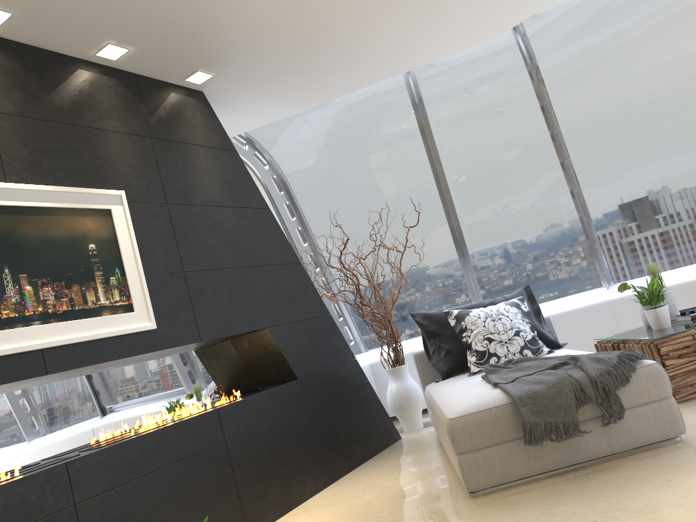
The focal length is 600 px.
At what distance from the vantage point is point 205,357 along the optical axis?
13.4 feet

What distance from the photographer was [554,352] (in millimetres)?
4302

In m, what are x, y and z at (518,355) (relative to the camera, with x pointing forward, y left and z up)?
(4.24, -1.20, -0.66)

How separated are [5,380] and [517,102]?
498cm

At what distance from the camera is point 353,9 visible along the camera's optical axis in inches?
148

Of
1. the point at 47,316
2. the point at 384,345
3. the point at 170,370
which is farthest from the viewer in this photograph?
the point at 384,345

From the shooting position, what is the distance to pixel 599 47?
5.36m

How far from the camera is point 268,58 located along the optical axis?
409 centimetres

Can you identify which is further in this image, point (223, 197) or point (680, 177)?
point (680, 177)

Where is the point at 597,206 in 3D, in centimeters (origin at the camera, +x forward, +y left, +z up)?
(593, -245, 53)

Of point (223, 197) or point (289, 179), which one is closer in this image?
point (223, 197)

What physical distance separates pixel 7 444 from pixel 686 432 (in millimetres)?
3426

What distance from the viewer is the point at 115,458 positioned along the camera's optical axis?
293 cm

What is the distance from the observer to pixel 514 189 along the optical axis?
6075 millimetres

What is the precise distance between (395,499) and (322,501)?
0.62 metres

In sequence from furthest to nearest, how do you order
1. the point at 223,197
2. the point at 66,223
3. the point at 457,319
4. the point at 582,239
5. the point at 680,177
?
the point at 582,239 → the point at 680,177 → the point at 457,319 → the point at 223,197 → the point at 66,223

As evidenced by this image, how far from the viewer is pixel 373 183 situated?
626 cm

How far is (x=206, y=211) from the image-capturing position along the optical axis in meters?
3.97

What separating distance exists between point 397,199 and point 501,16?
225 centimetres

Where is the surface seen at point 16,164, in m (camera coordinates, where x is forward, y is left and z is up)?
(2.95, 1.62, 0.47)

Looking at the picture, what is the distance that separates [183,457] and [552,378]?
2005mm

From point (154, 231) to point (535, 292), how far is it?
4156mm

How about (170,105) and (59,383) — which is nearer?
(59,383)
